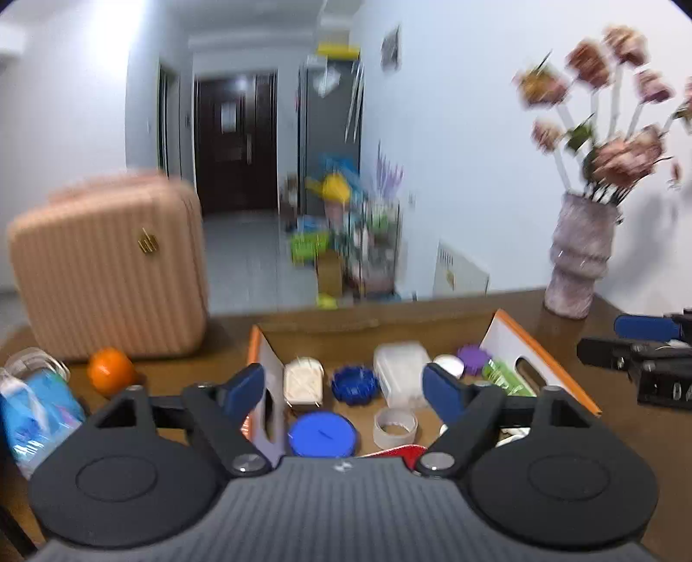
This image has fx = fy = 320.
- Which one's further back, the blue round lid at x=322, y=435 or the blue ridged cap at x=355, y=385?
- The farther one is the blue ridged cap.
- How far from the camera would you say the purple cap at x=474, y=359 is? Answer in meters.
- Maybe 0.407 m.
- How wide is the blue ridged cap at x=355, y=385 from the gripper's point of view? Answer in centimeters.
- Maybe 5.5 cm.
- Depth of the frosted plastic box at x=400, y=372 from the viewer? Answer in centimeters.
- It's 35.5 cm away.
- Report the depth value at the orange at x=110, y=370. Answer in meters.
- The camera is 0.312 m from the orange at x=110, y=370.
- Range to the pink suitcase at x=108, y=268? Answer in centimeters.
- Depth: 32.7 cm.
